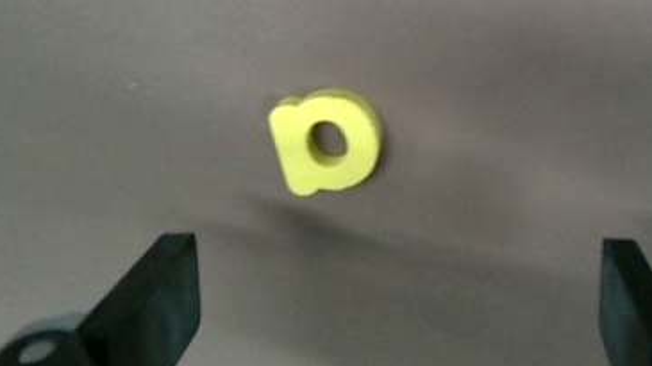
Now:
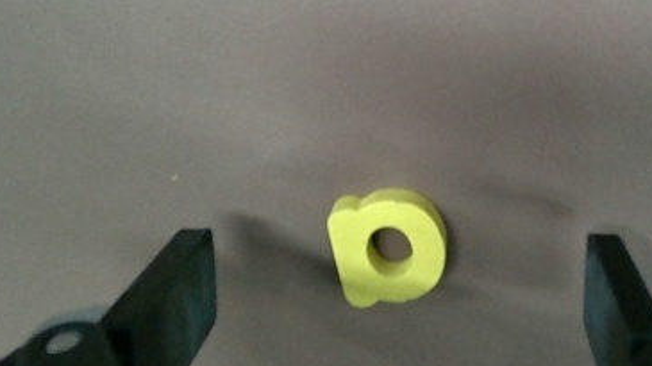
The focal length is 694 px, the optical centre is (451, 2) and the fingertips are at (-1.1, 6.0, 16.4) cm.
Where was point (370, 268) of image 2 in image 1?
[310, 160]
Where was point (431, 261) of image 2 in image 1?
[364, 151]
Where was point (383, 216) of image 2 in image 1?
[320, 111]
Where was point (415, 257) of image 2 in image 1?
[350, 149]
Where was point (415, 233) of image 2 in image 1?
[350, 126]
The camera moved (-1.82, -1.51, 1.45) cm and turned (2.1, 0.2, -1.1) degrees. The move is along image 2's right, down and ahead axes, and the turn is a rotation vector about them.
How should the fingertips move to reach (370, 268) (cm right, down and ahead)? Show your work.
In image 1: (310, 160)
Lens distortion: small
With the camera's turn undone = (310, 160) rotated by (-2.1, -0.2, 1.1) degrees = (303, 184)
Parallax in y = 184 − 268 = -84 px
Pixels from centre = 184 − 2 = 182 px
Depth = (focal length × move down − pixels from centre × move ahead) ÷ parallax = (694 × (-1.51) − 182 × 1.45) ÷ (-84) = (-1047.94 − 263.9) ÷ (-84) = -1311.84 ÷ (-84) = 15.6 cm
Right of the camera = (x − centre x) × depth ÷ focal length = (370 − 451) × 15.6 ÷ 694 = -1.8 cm
Down from the camera = (y − centre y) × depth ÷ focal length = (268 − 2) × 15.6 ÷ 694 = 6.0 cm
Offset = (right, down, depth) − fingertips = (-1.8, 6.0, 15.6) − (-1.1, 6.0, 16.4) = (-0.7, 0.0, -0.8) cm
Between the fingers? yes
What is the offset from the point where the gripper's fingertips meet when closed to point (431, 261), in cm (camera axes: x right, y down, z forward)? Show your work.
In image 1: (364, 151)
Lens distortion: small
With the camera's turn undone = (364, 151) rotated by (-2.1, -0.2, 1.1) degrees = (358, 176)
Parallax in y = 176 − 261 = -85 px
Pixels from centre = 176 − 2 = 174 px
Depth = (focal length × move down − pixels from centre × move ahead) ÷ parallax = (694 × (-1.51) − 174 × 1.45) ÷ (-85) = (-1047.94 − 252.3) ÷ (-85) = -1300.24 ÷ (-85) = 15.3 cm
Right of the camera = (x − centre x) × depth ÷ focal length = (431 − 451) × 15.3 ÷ 694 = -0.4 cm
Down from the camera = (y − centre y) × depth ÷ focal length = (261 − 2) × 15.3 ÷ 694 = 5.7 cm
Offset = (right, down, depth) − fingertips = (-0.4, 5.7, 15.3) − (-1.1, 6.0, 16.4) = (0.7, -0.3, -1.1) cm
Between the fingers? yes
